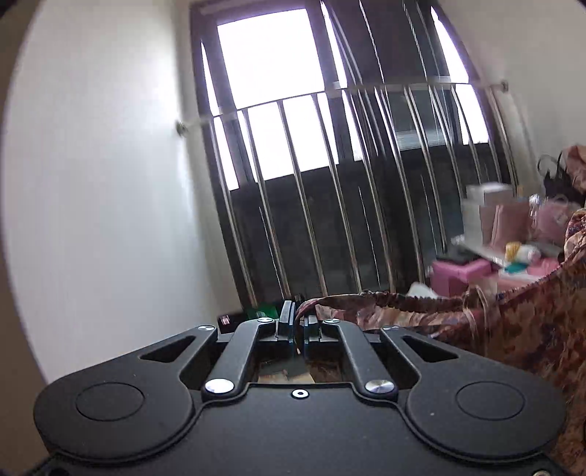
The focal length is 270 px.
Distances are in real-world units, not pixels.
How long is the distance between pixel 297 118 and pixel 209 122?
13.08 inches

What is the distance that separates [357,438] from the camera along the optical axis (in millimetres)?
42

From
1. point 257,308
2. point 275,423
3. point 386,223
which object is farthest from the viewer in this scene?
point 386,223

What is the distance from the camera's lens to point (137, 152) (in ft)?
1.781

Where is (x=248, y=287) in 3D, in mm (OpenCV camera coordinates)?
(-195, 176, 1001)

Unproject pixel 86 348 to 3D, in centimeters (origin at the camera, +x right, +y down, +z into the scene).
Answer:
(-29.4, 14.9, 26.8)

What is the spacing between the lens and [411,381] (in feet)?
0.204

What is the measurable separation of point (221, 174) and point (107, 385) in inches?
40.67

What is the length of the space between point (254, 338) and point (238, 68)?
1.446 metres

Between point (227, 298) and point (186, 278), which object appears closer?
point (186, 278)

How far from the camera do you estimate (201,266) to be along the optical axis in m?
0.851

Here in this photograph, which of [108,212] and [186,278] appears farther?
[186,278]

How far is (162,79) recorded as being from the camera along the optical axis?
28.88 inches

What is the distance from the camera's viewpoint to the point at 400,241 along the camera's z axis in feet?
3.411

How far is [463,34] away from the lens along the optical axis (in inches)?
39.24

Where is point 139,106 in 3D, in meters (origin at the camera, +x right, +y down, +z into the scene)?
(-0.424, -0.353, 0.564)

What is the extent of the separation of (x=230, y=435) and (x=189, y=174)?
1000mm

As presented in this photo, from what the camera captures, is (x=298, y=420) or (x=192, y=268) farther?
(x=192, y=268)

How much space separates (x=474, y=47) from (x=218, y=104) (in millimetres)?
1420

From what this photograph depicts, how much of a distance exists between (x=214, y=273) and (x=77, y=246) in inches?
26.27

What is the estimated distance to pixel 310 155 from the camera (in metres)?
0.980

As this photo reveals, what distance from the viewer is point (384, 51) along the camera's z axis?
1.166 metres

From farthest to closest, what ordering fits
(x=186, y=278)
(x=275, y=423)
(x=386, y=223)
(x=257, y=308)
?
(x=386, y=223) > (x=257, y=308) > (x=186, y=278) > (x=275, y=423)
